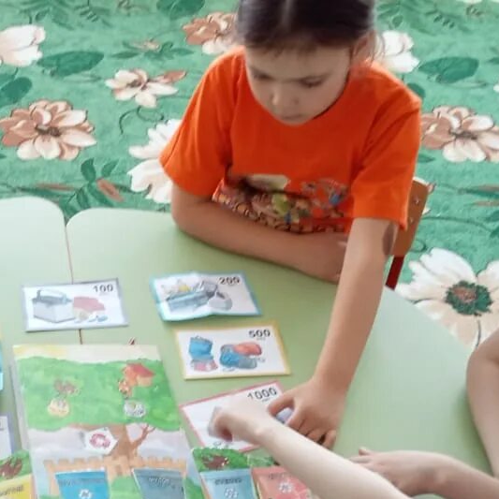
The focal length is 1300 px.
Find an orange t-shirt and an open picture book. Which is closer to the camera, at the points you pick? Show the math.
Orange t-shirt: at (299, 154), depth ≈ 170.8 cm
Open picture book: at (106, 453), depth ≈ 139.4 cm
Compare the depths: 139.4 < 170.8
Closer to the camera: open picture book
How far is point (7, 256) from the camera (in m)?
1.67
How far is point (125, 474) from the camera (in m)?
1.37
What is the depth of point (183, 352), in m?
1.53
